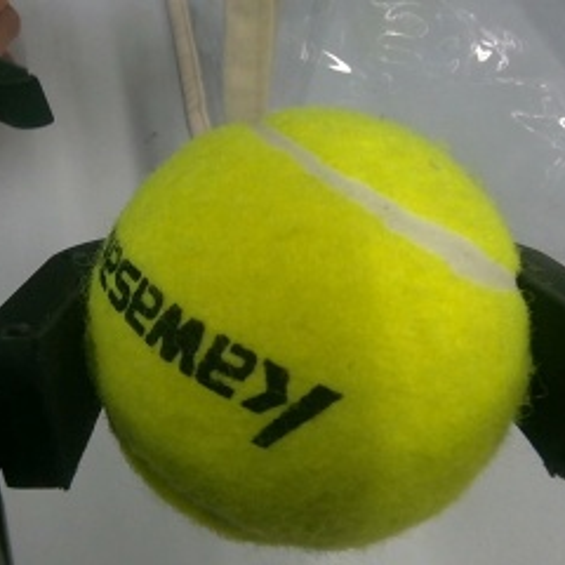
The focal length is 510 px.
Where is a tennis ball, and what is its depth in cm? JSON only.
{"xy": [307, 335], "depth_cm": 6.1}
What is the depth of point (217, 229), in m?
0.067
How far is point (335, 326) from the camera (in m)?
0.061
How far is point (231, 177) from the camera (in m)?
0.070
